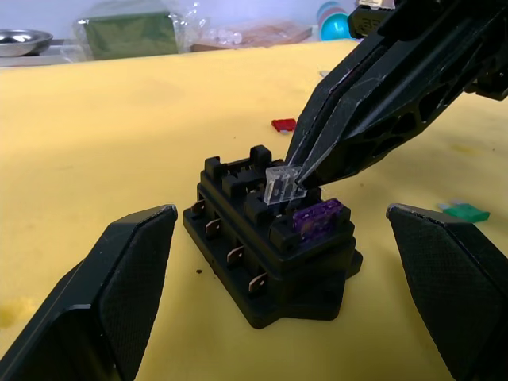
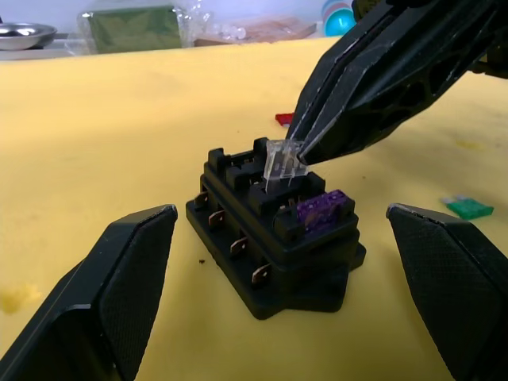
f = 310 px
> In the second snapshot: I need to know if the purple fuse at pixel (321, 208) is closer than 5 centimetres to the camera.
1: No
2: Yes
1
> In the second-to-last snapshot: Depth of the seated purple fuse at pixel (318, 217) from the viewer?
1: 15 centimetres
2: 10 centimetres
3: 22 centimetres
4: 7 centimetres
2
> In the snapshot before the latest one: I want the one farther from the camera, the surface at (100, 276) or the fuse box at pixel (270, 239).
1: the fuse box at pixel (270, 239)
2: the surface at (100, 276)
1
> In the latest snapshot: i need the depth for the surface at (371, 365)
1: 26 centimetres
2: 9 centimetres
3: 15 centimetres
2
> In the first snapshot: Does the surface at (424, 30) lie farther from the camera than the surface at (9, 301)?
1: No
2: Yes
1
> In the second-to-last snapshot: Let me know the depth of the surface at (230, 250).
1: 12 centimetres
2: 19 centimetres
1
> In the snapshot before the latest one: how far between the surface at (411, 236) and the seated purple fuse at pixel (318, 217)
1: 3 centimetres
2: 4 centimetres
1
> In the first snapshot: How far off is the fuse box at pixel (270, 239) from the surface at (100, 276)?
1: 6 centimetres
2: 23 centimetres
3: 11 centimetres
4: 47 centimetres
1
